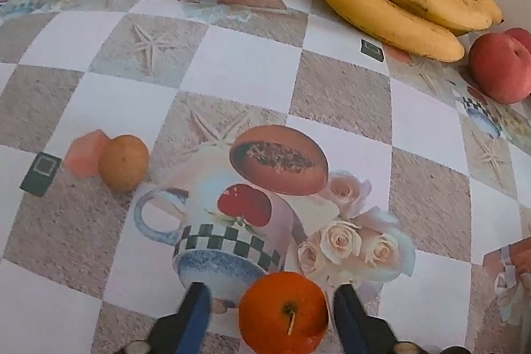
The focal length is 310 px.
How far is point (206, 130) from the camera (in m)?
0.163
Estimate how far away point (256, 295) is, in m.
0.116
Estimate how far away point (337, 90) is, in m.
0.188
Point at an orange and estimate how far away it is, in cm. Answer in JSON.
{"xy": [284, 310], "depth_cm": 11.1}
